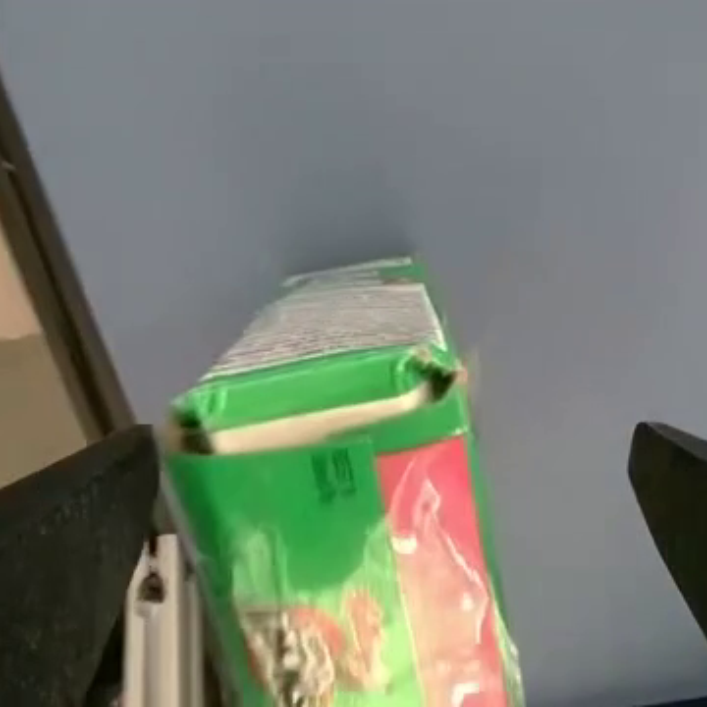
- Tell me the distance from the camera to the lone green box at (334, 521).
A. 2.1 in
B. 4.9 in
C. 3.2 in
- C
- Tell me if the lone green box at (334, 521) is further right than the fingers.
A. No
B. Yes
- A
